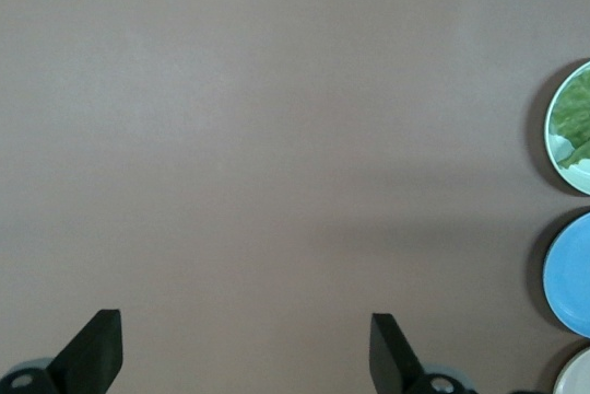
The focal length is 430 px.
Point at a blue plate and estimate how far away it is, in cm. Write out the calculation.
Position in the image: (581, 266)
Endpoints: (581, 217), (581, 334)
Size in the image = 334 - 217 = 117 px
Real size ≈ 17.3 cm
Distance = focal length · real size / size in the image = 430 · 17.3 / 117 = 63.6 cm
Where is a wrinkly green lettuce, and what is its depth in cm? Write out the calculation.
Position in the image: (587, 108)
Endpoints: (585, 72), (585, 158)
Size in the image = 158 - 72 = 86 px
Real size ≈ 11.8 cm
Distance = focal length · real size / size in the image = 430 · 11.8 / 86 = 59.0 cm
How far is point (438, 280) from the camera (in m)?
0.625
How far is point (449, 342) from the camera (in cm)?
63.4
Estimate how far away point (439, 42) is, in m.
0.591
